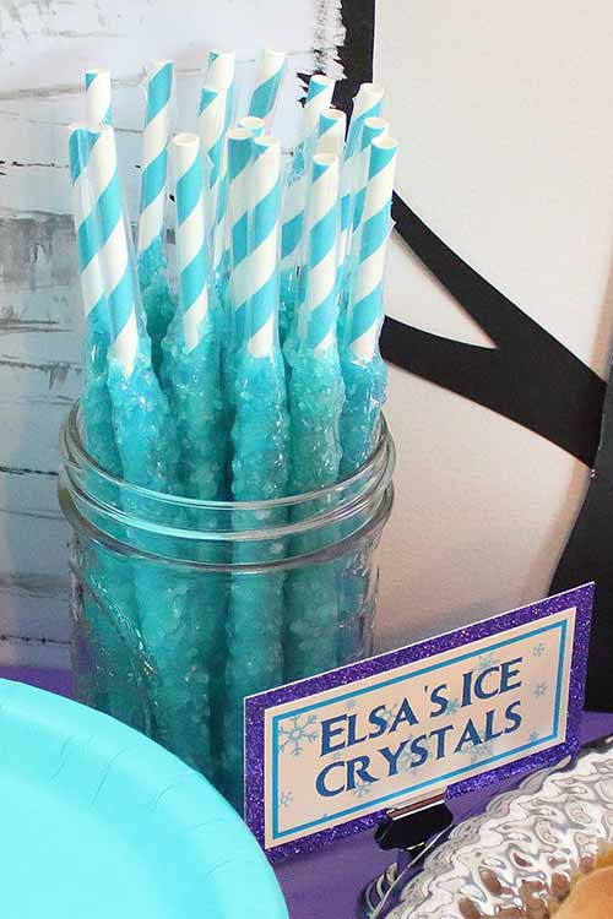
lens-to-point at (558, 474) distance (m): 0.531
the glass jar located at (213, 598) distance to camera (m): 0.459
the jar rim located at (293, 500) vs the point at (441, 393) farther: point at (441, 393)
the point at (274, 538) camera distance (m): 0.448
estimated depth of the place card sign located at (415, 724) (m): 0.467
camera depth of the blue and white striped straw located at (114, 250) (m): 0.424
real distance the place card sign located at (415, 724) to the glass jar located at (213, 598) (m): 0.059
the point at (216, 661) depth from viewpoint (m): 0.468
